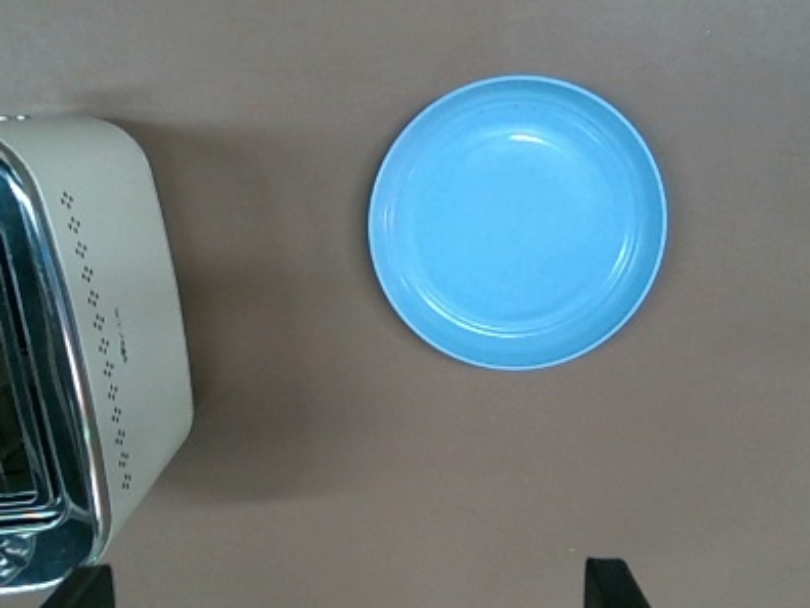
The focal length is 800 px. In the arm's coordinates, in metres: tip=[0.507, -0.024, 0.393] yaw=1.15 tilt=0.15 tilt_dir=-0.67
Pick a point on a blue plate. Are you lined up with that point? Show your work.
Blue plate: at (518, 201)
Where the gripper would land: (410, 238)
Offset right in the image ≈ 0.074 m
Offset up in the image ≈ 0.023 m
Image right, in the arm's axes = (cos(yaw), sin(yaw)) = (cos(1.15), sin(1.15)) = (0.408, 0.913)
Image up, in the arm's axes = (-sin(yaw), cos(yaw)) = (-0.913, 0.408)
Move = offset right × image right + offset up × image up = 0.074 × (0.408, 0.913) + 0.023 × (-0.913, 0.408) = (0.009, 0.077) m
Target = tip + move = (0.507, -0.024) + (0.009, 0.077) = (0.516, 0.053) m
Distance to move = √(0.009² + 0.077²) = 0.078 m
Lined up (within 0.02 m)? 0.078 ≥ 0.02, so no
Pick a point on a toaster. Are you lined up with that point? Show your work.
Toaster: at (5, 232)
Where the gripper would land: (410, 238)
Offset right in the image ≈ -0.188 m
Offset up in the image ≈ 0.038 m
Image right, in the arm's axes = (cos(yaw), sin(yaw)) = (cos(1.15), sin(1.15)) = (0.408, 0.913)
Image up, in the arm's axes = (-sin(yaw), cos(yaw)) = (-0.913, 0.408)
Move = offset right × image right + offset up × image up = -0.188 × (0.408, 0.913) + 0.038 × (-0.913, 0.408) = (-0.111, -0.156) m
Target = tip + move = (0.507, -0.024) + (-0.111, -0.156) = (0.396, -0.180) m
Distance to move = √((-0.111)² + (-0.156)²) = 0.191 m
Lined up (within 0.02 m)? 0.191 ≥ 0.02, so no
